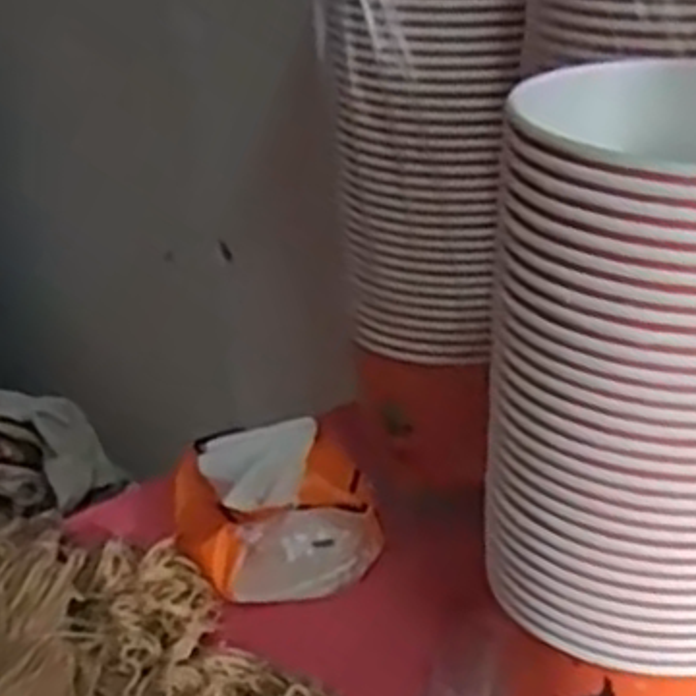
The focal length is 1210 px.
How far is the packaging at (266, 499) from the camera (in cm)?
80.7
